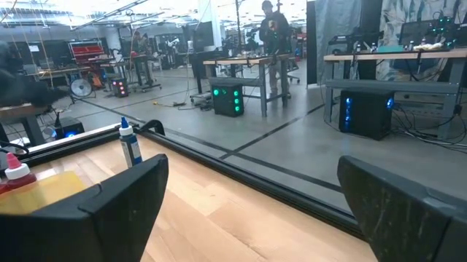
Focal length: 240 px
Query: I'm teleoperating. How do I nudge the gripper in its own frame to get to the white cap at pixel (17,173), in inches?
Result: left 13.9 inches, down 5.4 inches, forward 8.9 inches
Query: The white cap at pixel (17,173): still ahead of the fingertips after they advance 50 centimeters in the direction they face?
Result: no
